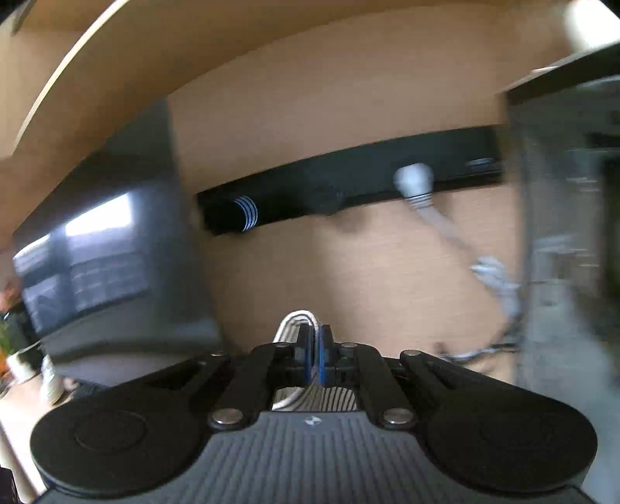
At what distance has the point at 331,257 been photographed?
1.521 ft

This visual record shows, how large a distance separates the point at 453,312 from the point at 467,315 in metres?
0.027

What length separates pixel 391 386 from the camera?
68 mm

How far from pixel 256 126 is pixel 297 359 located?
0.433m

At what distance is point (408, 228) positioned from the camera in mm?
420

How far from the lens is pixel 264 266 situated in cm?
49.6

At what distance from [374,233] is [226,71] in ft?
1.265

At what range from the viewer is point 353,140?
40.1 centimetres

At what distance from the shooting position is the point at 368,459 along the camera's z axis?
4.5 centimetres

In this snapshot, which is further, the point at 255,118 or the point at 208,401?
the point at 255,118

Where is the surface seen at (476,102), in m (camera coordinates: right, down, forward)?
(0.239, -0.242, 0.333)

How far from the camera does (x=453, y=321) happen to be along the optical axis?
44.8 centimetres

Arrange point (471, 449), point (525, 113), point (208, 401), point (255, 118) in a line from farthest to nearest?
point (255, 118) → point (525, 113) → point (208, 401) → point (471, 449)

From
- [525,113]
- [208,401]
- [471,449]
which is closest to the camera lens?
[471,449]

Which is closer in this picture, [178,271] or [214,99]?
[178,271]

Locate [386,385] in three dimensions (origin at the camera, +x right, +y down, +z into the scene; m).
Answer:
(0.018, 0.031, 0.068)

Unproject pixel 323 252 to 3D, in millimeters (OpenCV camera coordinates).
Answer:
(13, -20, 465)

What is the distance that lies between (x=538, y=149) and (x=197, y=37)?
51.0cm

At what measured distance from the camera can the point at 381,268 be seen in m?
0.449

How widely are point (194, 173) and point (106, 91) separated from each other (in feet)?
0.826

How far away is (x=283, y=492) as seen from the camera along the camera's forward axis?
0.122 ft

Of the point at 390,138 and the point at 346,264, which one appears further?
the point at 346,264

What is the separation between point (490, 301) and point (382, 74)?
0.402m
